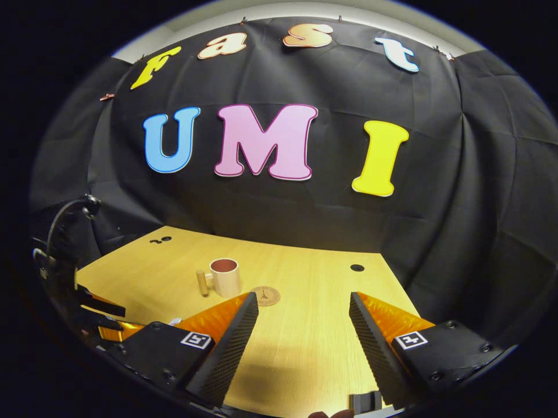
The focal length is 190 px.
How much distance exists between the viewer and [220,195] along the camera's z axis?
2.393 feet

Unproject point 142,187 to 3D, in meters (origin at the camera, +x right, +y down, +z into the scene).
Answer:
(-0.718, -0.130, 0.777)

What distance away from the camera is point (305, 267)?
0.608m

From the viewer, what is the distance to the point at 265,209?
0.725 metres

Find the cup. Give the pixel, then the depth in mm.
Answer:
(225, 276), 419 mm

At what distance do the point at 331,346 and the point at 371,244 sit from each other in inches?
21.54

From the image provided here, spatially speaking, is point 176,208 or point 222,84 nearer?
point 222,84

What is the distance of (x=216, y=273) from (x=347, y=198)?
0.522 metres

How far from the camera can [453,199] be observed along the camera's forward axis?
1.766 ft

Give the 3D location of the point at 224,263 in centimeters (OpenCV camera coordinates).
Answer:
(-15.3, 16.6, 47.5)

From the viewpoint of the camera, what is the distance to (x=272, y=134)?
1.983 feet

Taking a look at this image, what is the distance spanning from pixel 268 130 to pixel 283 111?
0.317 feet

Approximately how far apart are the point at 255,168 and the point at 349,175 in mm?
340

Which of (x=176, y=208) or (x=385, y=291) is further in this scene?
(x=176, y=208)

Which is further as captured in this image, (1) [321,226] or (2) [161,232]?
(2) [161,232]

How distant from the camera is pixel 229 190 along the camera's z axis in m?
0.712

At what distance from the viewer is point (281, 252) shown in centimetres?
72.0

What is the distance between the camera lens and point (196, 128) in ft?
2.033
